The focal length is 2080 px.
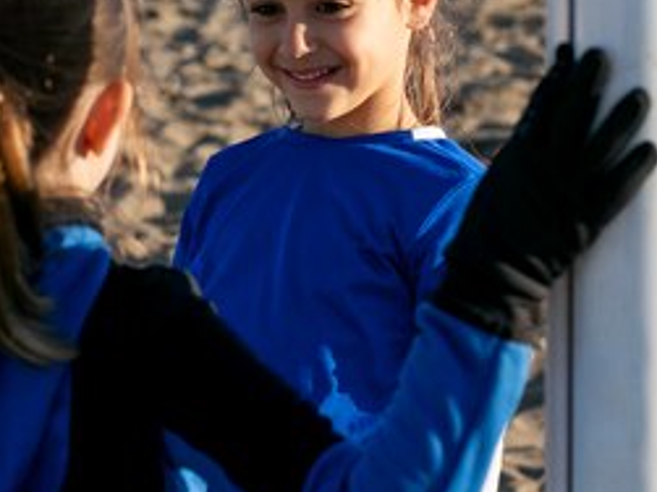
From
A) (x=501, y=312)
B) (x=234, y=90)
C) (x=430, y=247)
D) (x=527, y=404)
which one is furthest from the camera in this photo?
(x=234, y=90)

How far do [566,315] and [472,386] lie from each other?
184mm

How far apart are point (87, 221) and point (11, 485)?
0.68 ft

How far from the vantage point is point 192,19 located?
28.6ft

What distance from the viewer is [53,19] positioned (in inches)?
61.4

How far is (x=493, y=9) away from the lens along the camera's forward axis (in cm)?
897

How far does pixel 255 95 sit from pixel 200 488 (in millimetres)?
5844

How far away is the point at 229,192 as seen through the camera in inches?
89.5

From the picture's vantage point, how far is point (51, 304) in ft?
4.95

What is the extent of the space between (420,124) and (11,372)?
990 millimetres

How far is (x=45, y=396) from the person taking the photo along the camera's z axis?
152 centimetres

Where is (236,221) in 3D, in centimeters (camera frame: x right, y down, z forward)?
(-10, -3, 222)

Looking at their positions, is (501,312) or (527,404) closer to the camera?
(501,312)

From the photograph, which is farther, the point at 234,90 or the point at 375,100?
the point at 234,90

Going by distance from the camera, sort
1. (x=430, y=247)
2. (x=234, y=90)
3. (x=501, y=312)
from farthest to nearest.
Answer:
1. (x=234, y=90)
2. (x=430, y=247)
3. (x=501, y=312)

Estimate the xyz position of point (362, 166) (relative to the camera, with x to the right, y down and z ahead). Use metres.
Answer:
(0.04, -0.08, 2.19)

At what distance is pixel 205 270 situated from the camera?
2238 mm

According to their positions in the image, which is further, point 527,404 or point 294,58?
point 527,404

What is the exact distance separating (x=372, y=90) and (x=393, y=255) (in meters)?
0.22

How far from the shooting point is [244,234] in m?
2.20

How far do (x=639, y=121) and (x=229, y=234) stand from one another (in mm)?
732

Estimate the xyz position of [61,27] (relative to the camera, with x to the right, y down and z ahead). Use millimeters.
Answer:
(-201, -165, 1563)

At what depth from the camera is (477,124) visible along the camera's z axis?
23.3ft
